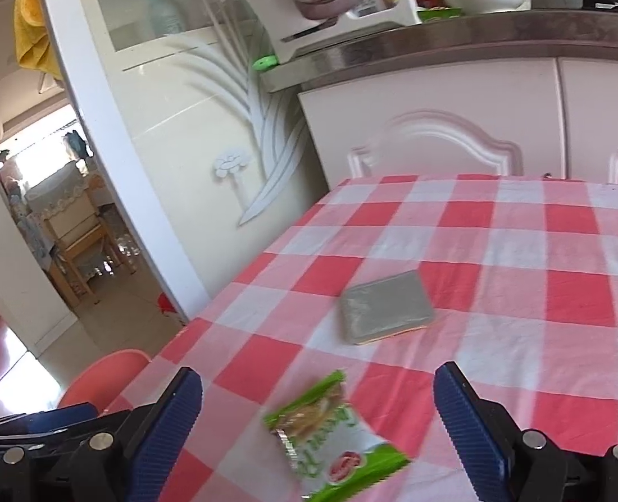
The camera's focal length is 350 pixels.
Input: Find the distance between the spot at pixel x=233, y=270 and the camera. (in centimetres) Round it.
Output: Approx. 60 centimetres.
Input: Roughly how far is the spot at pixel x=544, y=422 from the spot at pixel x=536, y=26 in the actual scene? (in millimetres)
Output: Approx. 379 millimetres.
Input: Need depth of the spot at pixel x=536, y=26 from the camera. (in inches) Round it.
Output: Approx. 10 inches.
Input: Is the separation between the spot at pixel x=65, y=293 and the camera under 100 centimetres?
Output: No.
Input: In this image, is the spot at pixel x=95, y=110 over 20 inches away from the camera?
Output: No.
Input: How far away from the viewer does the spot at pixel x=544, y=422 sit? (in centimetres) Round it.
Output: Approx. 13 centimetres.
